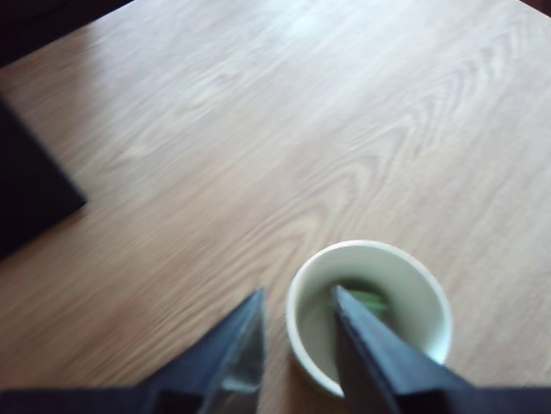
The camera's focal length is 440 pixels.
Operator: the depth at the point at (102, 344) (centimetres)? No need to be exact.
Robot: The depth is 29 centimetres.
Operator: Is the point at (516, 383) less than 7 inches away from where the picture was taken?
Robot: Nope.
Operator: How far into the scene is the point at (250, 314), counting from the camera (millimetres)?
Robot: The camera is 112 millimetres from the point at (250, 314).
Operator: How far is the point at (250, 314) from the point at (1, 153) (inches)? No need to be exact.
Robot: Just about 13 inches.
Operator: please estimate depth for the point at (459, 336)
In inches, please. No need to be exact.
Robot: The camera is 12 inches from the point at (459, 336).
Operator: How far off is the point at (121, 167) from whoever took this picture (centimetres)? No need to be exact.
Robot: It's 36 centimetres away.
